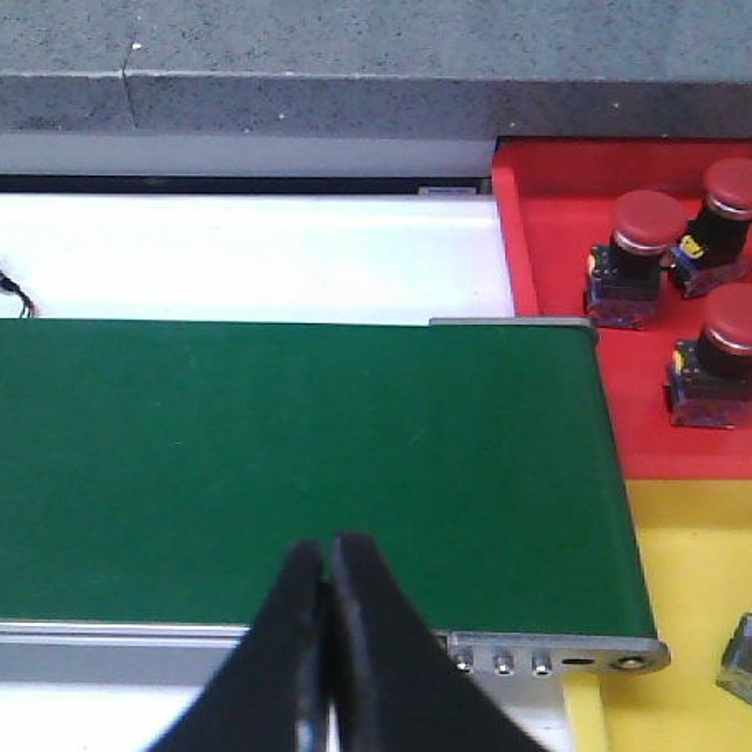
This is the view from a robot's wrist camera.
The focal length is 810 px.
Prompt: Please report the up or down distance, in the wrist camera image, between the gripper's pointing line and the red button at <741, 183>. Answer in cm.
Response: up by 1.5 cm

Prompt: Work out how far left or right the red button at <741, 183> is from the claw. Answer in cm.
Response: right by 21.6 cm

Prompt: how far ahead of the gripper tips is the red button at <741, 183> along its axis
Answer in cm.
Response: about 34.7 cm

